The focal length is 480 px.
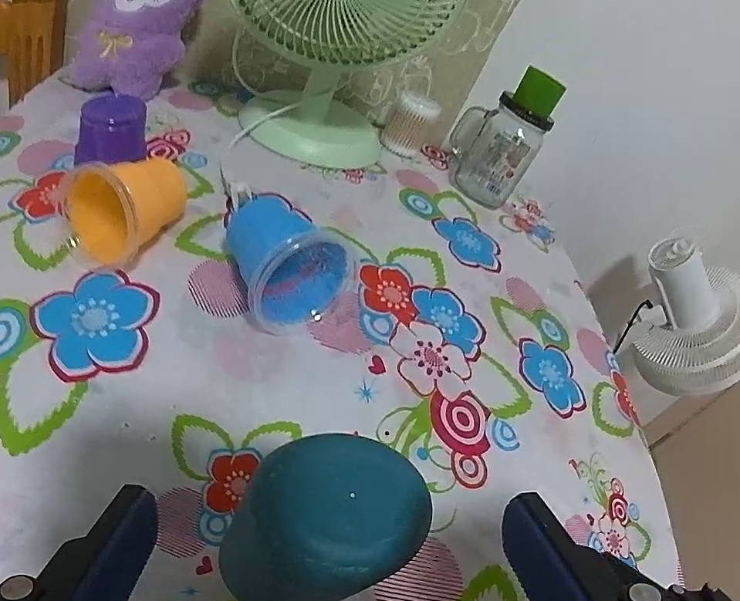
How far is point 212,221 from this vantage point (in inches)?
14.80

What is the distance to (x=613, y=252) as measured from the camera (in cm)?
86.1

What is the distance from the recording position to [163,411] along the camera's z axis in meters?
0.247

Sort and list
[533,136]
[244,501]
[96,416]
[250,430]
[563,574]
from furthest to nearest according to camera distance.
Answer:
[533,136]
[250,430]
[96,416]
[244,501]
[563,574]

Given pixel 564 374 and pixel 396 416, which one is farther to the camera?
pixel 564 374

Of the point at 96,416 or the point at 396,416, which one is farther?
the point at 396,416

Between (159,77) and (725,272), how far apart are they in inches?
39.78

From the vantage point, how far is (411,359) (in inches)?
13.90

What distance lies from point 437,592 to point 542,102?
1.689ft

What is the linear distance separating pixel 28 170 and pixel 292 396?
0.321 metres

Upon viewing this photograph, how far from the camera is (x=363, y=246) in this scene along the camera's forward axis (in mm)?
429

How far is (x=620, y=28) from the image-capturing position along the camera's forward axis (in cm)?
54.8

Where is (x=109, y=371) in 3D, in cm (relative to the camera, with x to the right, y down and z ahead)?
(-15.5, 3.9, 25.0)

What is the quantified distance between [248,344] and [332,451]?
0.168 meters

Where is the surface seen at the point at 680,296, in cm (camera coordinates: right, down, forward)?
(54.0, -2.4, 69.7)

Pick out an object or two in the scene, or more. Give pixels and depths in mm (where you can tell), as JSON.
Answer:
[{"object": "blue cup", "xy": [287, 261]}, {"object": "orange cup", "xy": [124, 207]}, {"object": "purple plush toy", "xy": [139, 18], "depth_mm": 418}, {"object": "cotton-swab pot", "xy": [410, 123], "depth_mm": 581}, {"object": "teal cup", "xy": [325, 528], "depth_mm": 131}, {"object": "green desk fan", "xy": [343, 0], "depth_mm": 346}]

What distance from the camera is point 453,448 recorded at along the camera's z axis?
1.017 feet

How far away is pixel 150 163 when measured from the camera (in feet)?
1.022
